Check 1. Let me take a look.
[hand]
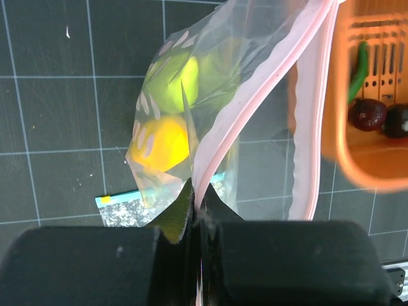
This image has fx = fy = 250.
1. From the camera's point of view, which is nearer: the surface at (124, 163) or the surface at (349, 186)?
The surface at (124, 163).
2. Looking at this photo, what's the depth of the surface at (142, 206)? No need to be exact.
0.41 meters.
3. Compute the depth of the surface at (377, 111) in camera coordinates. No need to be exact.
0.40 meters.
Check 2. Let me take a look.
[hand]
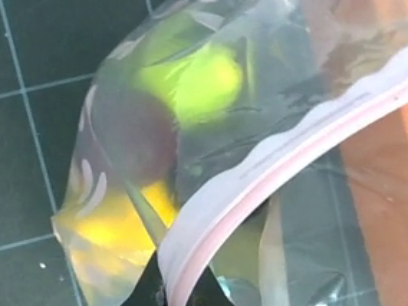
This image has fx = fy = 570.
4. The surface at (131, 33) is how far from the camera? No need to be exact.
0.42 meters.
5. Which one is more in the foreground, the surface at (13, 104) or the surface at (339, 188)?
The surface at (339, 188).
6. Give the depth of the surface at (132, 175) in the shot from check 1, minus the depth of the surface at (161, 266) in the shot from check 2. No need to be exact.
0.28 meters.
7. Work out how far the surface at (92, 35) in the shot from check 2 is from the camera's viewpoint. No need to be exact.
0.42 meters.
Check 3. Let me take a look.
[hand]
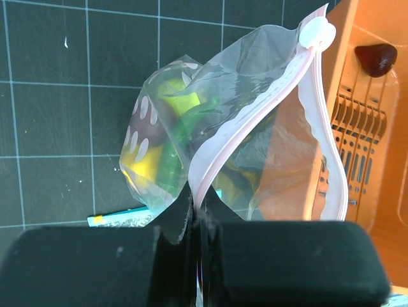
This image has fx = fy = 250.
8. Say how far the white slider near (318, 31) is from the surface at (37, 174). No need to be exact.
0.42 meters.
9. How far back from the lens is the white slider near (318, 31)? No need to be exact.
0.09 meters.
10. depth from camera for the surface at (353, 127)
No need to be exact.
0.45 meters.
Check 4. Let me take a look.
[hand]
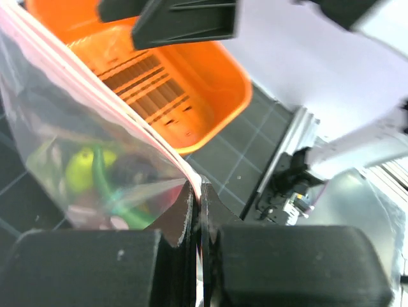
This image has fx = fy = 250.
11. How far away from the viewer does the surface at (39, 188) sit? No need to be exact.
0.44 meters.
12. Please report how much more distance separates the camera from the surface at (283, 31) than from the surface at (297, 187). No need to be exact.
0.12 meters.
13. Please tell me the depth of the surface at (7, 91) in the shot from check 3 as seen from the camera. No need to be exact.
0.35 meters.
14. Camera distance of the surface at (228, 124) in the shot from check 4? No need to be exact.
0.67 meters.
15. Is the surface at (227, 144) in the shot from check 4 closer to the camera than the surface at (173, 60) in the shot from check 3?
No.
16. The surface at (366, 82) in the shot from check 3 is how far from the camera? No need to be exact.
0.45 meters.
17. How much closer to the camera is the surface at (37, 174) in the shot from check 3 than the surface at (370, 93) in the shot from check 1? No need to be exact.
0.06 meters.
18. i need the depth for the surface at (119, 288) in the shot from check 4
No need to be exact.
0.03 meters.
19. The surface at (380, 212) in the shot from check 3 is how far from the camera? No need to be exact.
0.47 meters.
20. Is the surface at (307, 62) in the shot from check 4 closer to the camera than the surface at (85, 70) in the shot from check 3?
No.
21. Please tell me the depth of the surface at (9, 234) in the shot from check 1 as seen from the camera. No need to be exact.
0.38 meters.
